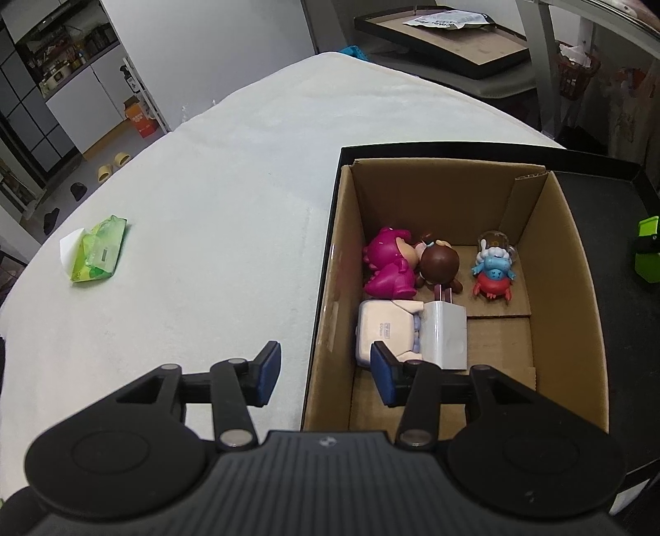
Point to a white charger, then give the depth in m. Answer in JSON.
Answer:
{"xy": [447, 334], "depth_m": 0.178}

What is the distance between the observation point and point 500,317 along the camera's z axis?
0.664ft

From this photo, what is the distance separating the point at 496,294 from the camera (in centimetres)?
20.0

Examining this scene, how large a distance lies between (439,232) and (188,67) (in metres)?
1.403

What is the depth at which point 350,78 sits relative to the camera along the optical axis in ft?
1.501

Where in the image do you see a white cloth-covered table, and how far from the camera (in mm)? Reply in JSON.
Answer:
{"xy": [206, 205], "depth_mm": 352}

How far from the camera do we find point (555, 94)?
14.45 inches

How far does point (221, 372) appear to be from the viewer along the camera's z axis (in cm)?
9.0

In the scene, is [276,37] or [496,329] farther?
[276,37]

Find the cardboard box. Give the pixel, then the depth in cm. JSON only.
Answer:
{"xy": [578, 288], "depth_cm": 12.8}

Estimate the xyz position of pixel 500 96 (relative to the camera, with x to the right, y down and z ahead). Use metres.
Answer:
(0.315, -0.321, 0.415)

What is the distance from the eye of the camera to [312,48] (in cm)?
128.3

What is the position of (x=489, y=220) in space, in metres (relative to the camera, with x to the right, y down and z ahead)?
(0.126, -0.042, 0.209)

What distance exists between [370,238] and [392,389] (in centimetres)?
16.3

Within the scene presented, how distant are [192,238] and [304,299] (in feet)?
0.544

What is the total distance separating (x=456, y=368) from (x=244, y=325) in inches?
6.74

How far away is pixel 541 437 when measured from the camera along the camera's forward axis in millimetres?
50

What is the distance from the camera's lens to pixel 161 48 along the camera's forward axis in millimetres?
913

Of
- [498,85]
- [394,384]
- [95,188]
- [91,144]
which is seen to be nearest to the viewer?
[394,384]

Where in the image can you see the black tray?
[597, 198]

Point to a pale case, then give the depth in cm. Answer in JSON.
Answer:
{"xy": [383, 330], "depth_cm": 17.8}

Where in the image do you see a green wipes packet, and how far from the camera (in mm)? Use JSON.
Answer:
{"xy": [98, 256], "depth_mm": 320}
